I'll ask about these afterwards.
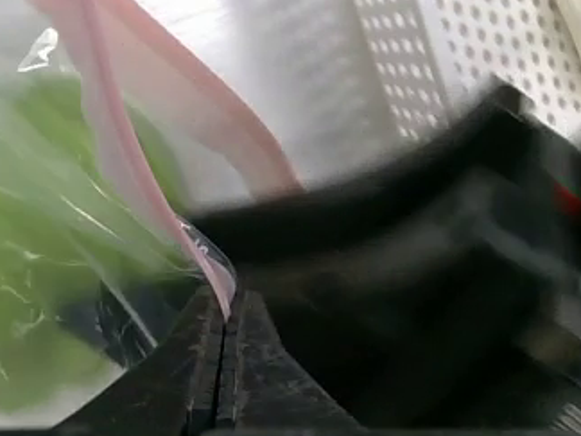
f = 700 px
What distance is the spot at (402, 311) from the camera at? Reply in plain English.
14.3 cm from the camera.

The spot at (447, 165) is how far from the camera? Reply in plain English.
17.9 cm or so.

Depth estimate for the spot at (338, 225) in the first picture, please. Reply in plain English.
I'd estimate 18.8 cm.

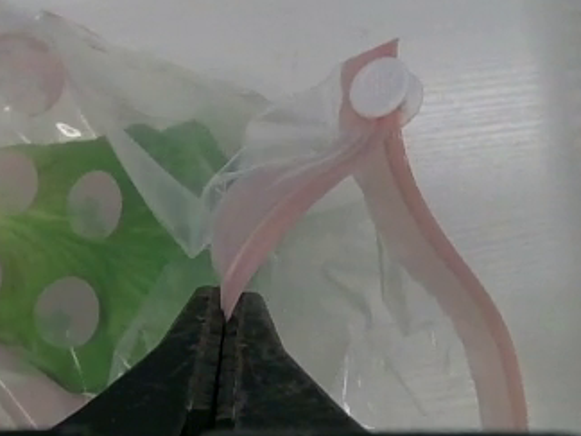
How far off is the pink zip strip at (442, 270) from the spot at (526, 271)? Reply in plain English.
Around 4.5 cm, point to point.

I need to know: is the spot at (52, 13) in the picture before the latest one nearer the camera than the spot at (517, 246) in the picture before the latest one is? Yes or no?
no

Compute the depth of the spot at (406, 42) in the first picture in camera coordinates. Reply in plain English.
It's 29.3 cm away.

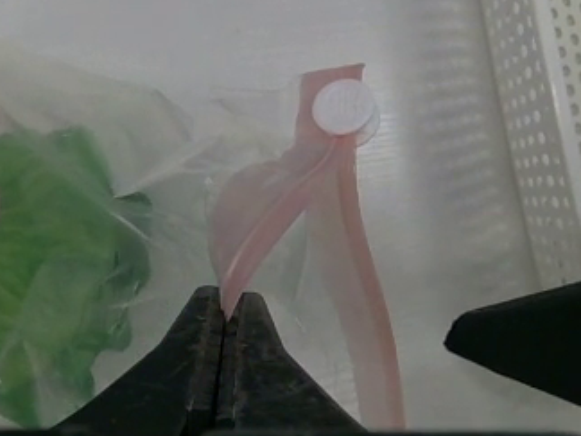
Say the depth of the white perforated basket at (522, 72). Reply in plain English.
Approximately 36.6 cm.

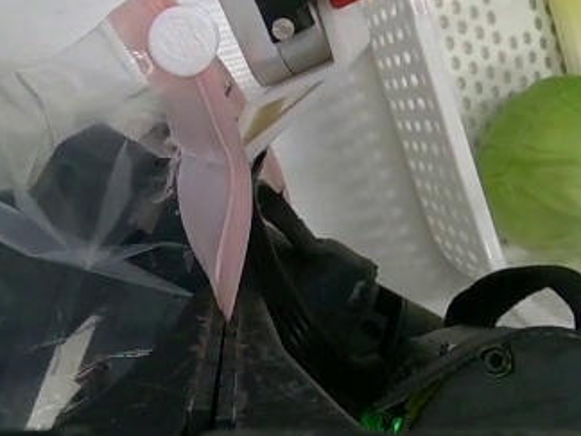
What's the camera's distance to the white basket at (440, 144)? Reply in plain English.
It's 33.4 cm away.

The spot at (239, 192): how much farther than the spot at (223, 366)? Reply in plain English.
4.8 cm, approximately.

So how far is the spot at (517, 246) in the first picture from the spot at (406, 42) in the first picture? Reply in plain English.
I'd say 18.3 cm.

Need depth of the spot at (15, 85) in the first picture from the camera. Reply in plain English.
Close to 27.8 cm.

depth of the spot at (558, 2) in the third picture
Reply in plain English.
It's 43.0 cm away.

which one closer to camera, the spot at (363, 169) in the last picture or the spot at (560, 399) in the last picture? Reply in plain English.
the spot at (560, 399) in the last picture

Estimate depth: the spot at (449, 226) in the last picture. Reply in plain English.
The spot at (449, 226) in the last picture sits about 35.6 cm away.

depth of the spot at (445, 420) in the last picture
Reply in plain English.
It's roughly 14.2 cm from the lens.

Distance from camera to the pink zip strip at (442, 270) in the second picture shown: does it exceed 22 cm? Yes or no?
yes

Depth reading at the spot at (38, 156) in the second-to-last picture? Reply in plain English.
Roughly 34.0 cm.

